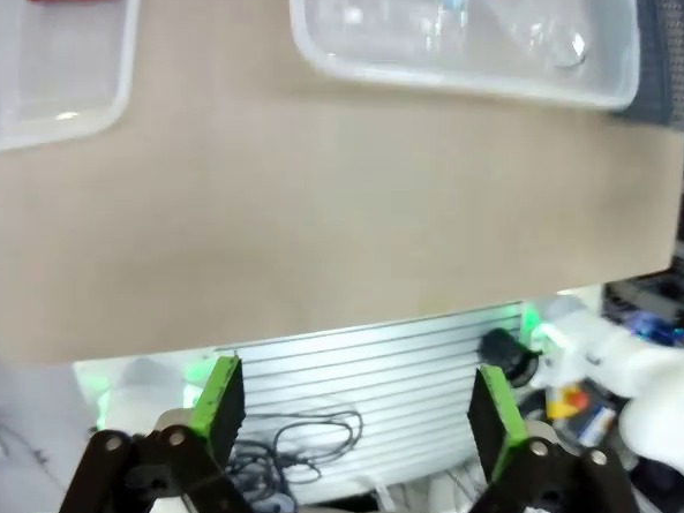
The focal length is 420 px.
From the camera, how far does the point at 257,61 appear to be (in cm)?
40.6

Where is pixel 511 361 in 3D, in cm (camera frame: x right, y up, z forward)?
(31.6, -19.3, 71.9)

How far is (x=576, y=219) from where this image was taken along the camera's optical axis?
0.580m

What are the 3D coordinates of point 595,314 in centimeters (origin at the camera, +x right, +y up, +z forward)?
(51.1, -11.2, 73.0)

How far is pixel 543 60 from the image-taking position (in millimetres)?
491

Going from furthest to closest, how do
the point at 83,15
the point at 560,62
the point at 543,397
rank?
1. the point at 543,397
2. the point at 560,62
3. the point at 83,15

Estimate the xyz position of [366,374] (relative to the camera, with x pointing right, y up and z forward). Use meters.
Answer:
(0.044, -0.210, 0.727)

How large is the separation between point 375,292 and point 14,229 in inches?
17.69

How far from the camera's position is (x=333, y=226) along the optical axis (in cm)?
48.1

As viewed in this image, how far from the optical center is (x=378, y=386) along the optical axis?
0.742 meters

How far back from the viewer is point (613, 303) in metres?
1.888

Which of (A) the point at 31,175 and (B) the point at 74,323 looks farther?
(B) the point at 74,323

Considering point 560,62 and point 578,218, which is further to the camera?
point 578,218

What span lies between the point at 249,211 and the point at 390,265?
0.184 m

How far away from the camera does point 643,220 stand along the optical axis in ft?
2.074

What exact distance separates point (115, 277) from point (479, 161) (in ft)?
1.518

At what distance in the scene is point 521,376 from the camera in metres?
0.722

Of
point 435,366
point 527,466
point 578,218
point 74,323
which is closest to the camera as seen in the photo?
point 527,466

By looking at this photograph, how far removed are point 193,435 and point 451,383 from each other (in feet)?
2.527

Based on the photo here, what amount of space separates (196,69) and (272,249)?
0.712 ft

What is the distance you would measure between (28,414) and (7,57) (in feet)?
5.321

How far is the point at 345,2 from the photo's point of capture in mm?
409

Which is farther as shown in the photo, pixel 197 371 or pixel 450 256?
pixel 197 371
